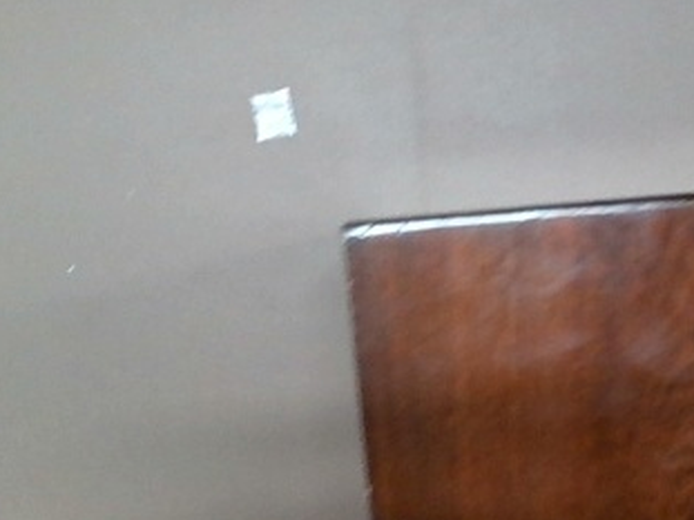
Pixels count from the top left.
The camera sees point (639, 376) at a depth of 14 inches.
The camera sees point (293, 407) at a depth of 23 inches.
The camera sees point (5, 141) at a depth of 23 inches.
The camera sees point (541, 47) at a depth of 22 inches.
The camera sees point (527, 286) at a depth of 14 inches.
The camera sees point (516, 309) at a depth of 14 inches.
